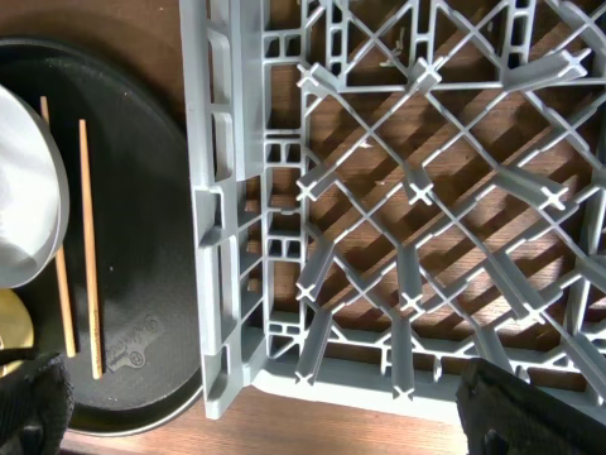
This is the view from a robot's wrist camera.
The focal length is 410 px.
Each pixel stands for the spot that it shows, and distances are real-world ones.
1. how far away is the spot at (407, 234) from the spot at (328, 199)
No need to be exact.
About 60 mm, straight-line.
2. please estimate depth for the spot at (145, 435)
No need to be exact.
394 mm.
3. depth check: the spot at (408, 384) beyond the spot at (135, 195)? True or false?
False.
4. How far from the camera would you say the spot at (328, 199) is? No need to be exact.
The depth is 300 mm.
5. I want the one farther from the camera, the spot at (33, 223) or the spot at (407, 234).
The farther one is the spot at (33, 223).
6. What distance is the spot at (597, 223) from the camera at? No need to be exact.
Maybe 256 mm.
